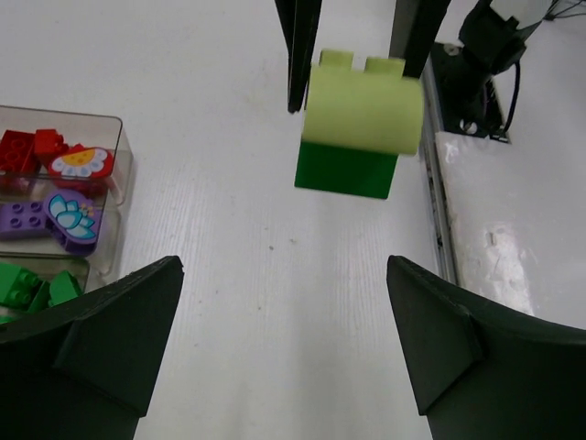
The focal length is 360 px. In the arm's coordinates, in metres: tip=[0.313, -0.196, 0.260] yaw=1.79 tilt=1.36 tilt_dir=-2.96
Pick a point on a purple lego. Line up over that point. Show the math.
Purple lego: at (23, 220)
Spot straight below the gripper: (249, 347)
Gap right in the picture ≈ -0.232 m
Gap up in the picture ≈ 0.111 m
Picture right, in the arm's axes = (cos(yaw), sin(yaw)) = (cos(1.79), sin(1.79)) = (-0.217, 0.976)
Picture up, in the arm's axes = (-sin(yaw), cos(yaw)) = (-0.976, -0.217)
Move = gap right · picture right + gap up · picture up = -0.232 · (-0.217, 0.976) + 0.111 · (-0.976, -0.217) = (-0.058, -0.251) m
New position = tip + move = (0.313, -0.196) + (-0.058, -0.251) = (0.255, -0.447) m
Distance to move = √((-0.058)² + (-0.251)²) = 0.258 m
Lined up before moving (within 0.02 m)? 0.258 ≥ 0.02, so no
